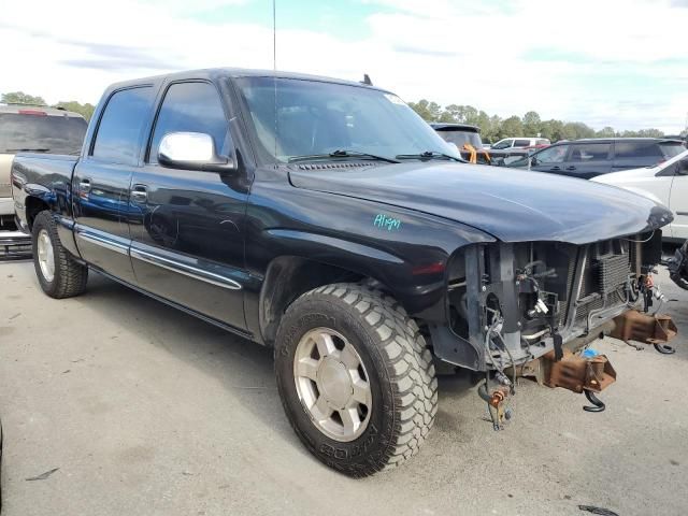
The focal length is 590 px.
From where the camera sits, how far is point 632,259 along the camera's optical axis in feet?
10.8

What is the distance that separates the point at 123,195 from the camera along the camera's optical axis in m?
4.09

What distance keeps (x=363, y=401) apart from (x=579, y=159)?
1184 centimetres

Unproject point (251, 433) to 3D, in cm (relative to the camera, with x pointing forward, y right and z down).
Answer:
(318, -50, 95)

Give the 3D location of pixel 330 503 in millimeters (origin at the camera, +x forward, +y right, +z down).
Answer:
(2586, -59, 1077)

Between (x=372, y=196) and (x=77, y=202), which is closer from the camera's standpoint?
(x=372, y=196)

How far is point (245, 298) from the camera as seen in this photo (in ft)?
10.5

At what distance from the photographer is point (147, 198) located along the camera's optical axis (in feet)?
12.5

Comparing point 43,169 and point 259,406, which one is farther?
point 43,169

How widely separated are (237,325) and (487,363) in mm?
1560

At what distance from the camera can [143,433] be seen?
315cm

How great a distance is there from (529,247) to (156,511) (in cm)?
196

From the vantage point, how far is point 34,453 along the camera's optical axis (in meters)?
2.97

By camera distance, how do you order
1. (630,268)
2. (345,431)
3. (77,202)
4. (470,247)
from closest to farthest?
(470,247), (345,431), (630,268), (77,202)

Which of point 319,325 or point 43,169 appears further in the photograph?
point 43,169

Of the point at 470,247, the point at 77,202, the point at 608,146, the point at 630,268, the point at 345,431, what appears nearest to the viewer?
the point at 470,247

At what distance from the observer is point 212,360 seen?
13.7ft

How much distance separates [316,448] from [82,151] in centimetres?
355

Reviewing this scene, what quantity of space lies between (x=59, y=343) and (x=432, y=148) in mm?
3142

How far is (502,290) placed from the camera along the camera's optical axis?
94.7 inches

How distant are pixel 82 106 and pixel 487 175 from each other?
109 feet

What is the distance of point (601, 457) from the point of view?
300cm

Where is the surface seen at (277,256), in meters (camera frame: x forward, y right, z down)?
(2.94, -0.33, -0.01)
